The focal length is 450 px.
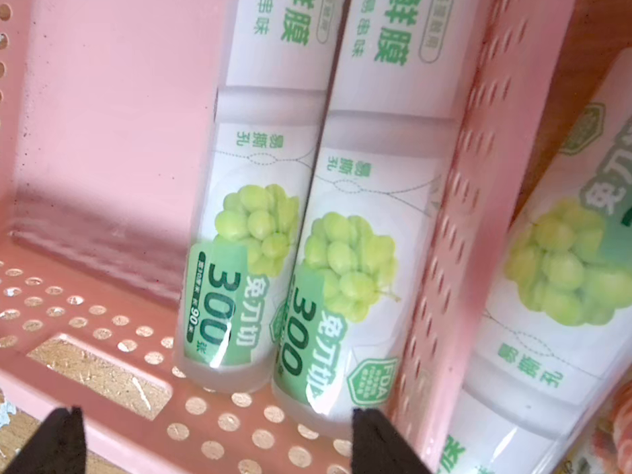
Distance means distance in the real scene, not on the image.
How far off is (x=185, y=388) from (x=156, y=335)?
3.8 centimetres

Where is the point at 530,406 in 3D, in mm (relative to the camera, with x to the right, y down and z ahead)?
(66, 50, 171)

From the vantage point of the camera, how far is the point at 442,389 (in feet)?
0.456

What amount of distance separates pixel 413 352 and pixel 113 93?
7.41 inches

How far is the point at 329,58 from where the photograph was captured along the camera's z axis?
167mm

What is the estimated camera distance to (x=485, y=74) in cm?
16.0

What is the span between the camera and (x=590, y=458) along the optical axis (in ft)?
0.632

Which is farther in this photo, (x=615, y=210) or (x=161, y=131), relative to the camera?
(x=161, y=131)

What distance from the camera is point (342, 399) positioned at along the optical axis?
182 millimetres

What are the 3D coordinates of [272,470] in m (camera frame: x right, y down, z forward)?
(-0.018, 0.078, 0.175)

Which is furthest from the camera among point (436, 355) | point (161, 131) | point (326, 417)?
point (161, 131)

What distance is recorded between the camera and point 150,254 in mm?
240

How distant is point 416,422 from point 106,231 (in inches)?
7.17

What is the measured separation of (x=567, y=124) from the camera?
7.73 inches

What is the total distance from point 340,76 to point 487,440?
0.127 metres

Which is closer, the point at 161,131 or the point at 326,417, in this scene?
the point at 326,417

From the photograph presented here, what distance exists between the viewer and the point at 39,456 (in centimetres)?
7.5

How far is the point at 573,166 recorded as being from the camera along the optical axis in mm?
167

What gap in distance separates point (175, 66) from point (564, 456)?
22.6 cm

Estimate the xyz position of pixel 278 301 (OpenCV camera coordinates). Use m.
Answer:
(-0.018, 0.024, 0.193)

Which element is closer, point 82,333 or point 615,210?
point 615,210

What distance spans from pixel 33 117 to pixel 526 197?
258mm

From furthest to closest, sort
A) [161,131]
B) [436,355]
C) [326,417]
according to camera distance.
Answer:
[161,131] → [326,417] → [436,355]
